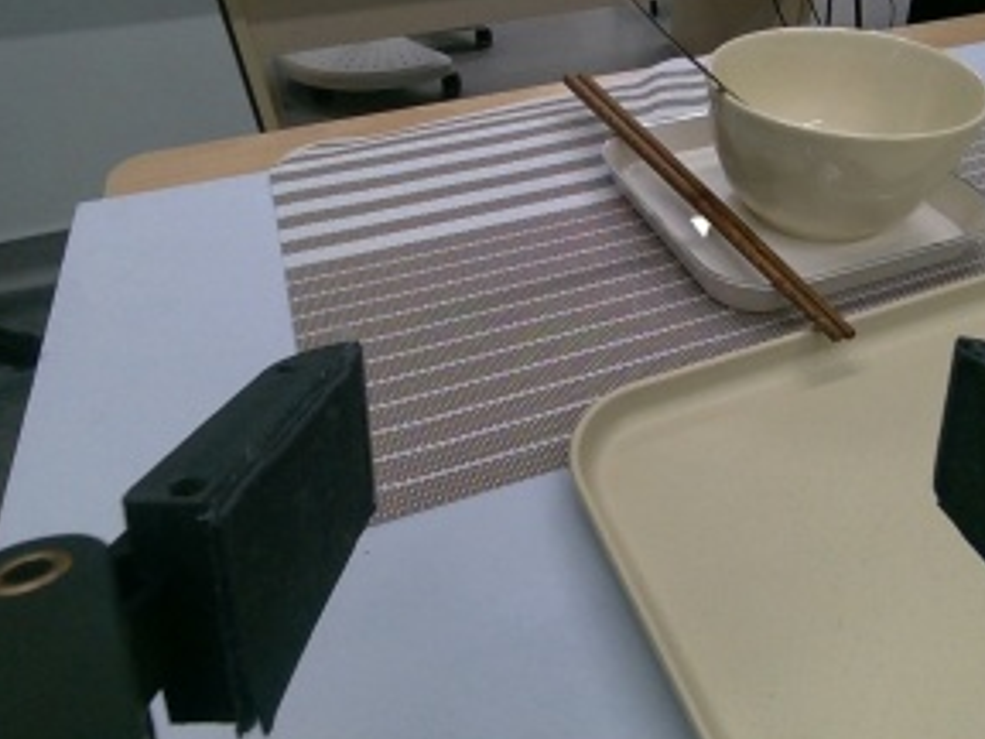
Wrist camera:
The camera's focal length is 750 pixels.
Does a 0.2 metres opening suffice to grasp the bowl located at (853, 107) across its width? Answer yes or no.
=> Yes
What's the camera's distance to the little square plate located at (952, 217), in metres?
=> Around 0.350 metres
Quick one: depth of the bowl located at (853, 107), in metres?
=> Around 0.373 metres
